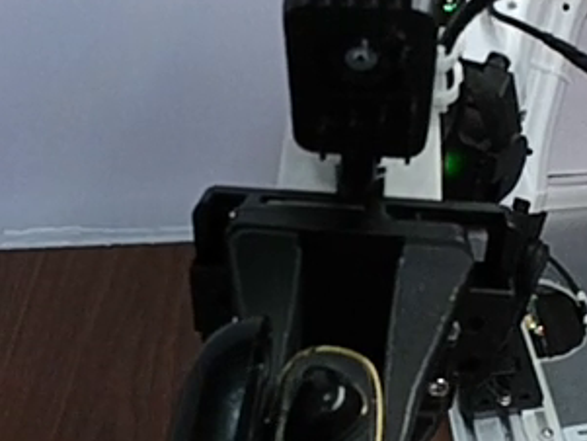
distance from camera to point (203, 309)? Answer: About 21.7 cm.
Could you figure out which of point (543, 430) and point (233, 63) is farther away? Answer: Looks like point (233, 63).
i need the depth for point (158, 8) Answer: Around 60.9 cm.
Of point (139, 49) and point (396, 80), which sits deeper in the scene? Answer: The more distant is point (139, 49).
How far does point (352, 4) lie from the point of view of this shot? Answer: It's 13.6 cm away.
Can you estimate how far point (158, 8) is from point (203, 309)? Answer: About 46.9 cm apart.
